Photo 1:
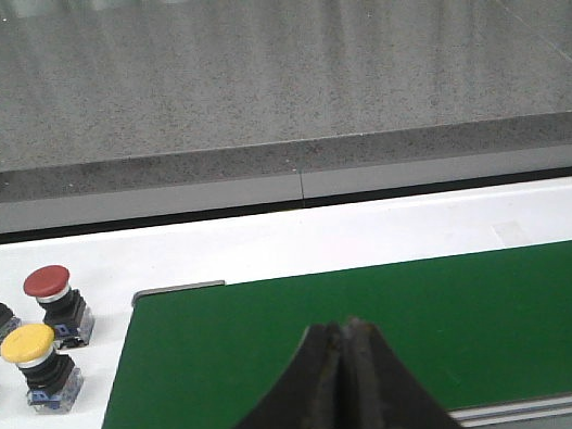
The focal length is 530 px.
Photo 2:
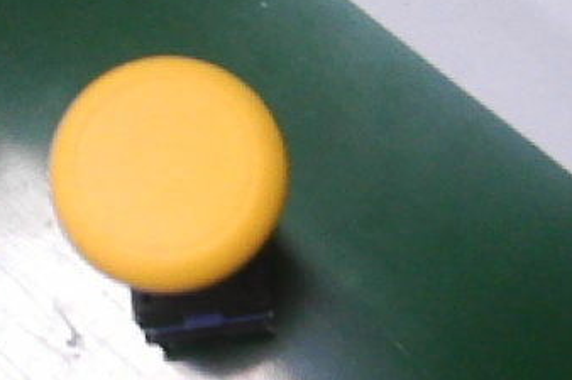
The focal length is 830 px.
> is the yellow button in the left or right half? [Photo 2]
left
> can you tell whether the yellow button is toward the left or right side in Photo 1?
left
